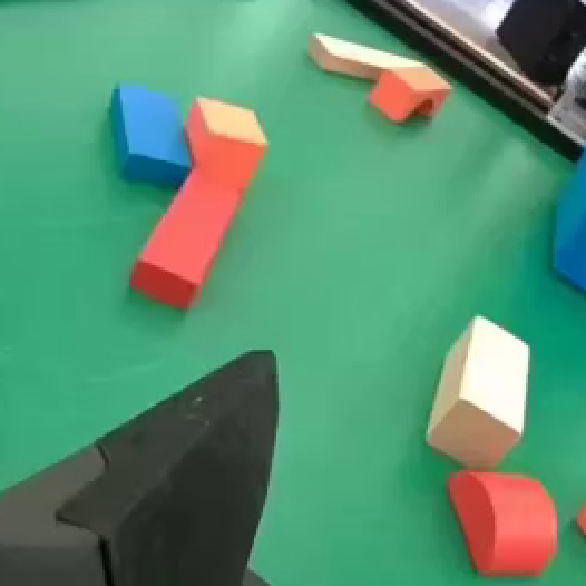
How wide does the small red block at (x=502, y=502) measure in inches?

1.4

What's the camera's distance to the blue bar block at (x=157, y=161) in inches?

13.0

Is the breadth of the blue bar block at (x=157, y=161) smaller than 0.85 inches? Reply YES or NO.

NO

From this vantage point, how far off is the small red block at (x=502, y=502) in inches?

10.3

